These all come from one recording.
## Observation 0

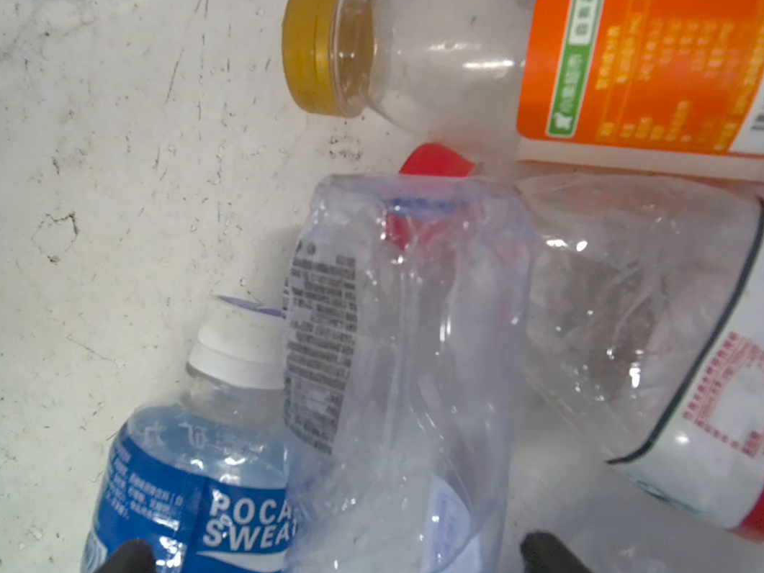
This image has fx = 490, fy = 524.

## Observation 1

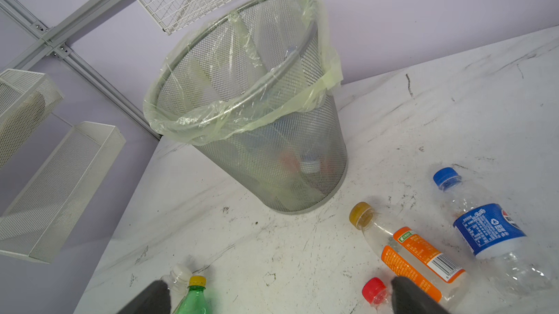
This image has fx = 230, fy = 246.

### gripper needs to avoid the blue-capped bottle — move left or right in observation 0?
Right

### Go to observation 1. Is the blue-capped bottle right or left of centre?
Right

